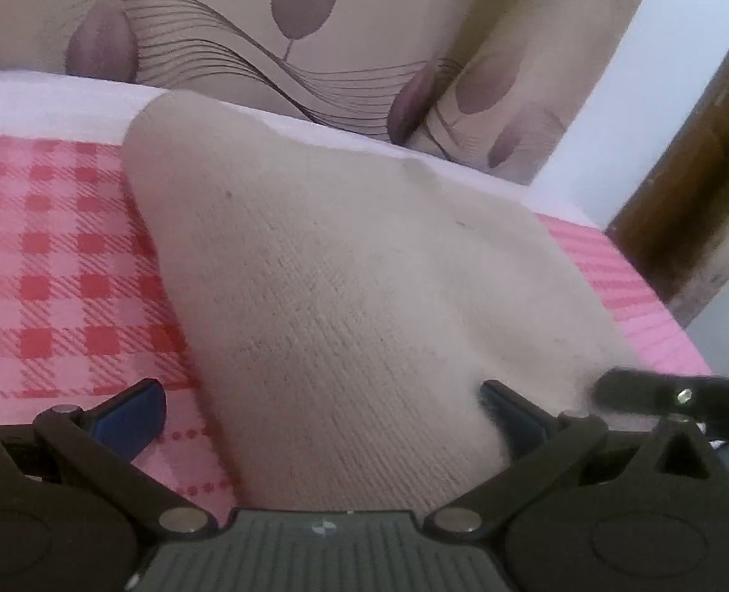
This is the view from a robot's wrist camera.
Which lies at the greater depth: pixel column 436, row 39 or pixel column 704, row 199? Tell me briefly.
pixel column 704, row 199
Which lies at the greater depth: pixel column 183, row 264 or pixel column 268, row 538? Tell me briefly.
pixel column 183, row 264
Which lies at the greater depth: pixel column 15, row 325 or pixel column 78, row 2? Tell me briefly.
pixel column 78, row 2
